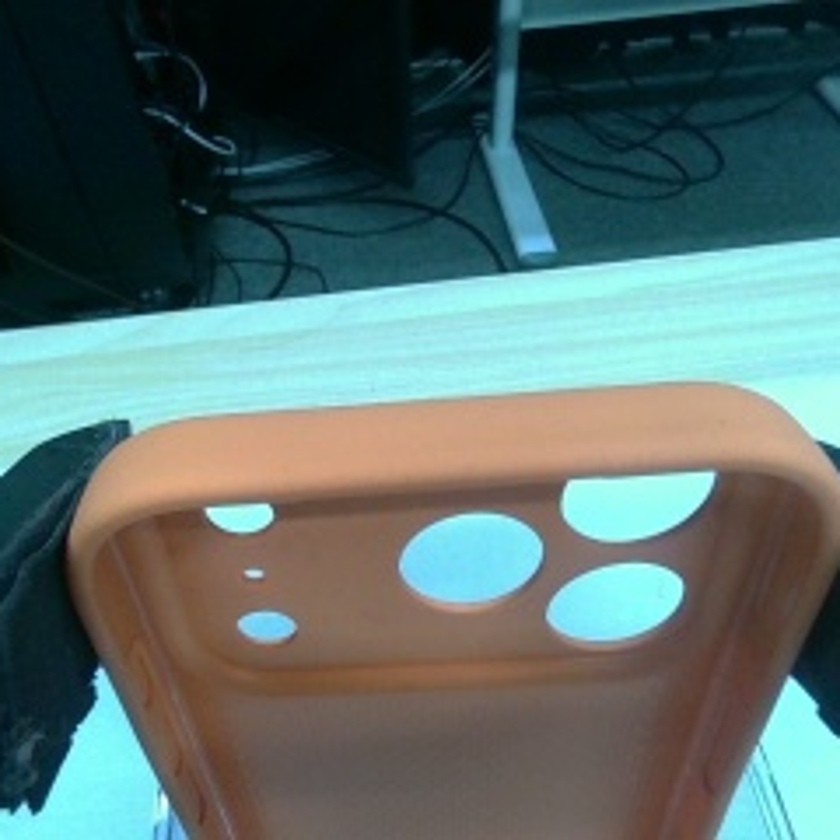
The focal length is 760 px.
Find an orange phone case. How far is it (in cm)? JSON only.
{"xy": [372, 705], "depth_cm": 9.5}
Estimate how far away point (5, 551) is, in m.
0.069
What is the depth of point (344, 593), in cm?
8.4
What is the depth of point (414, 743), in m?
0.099
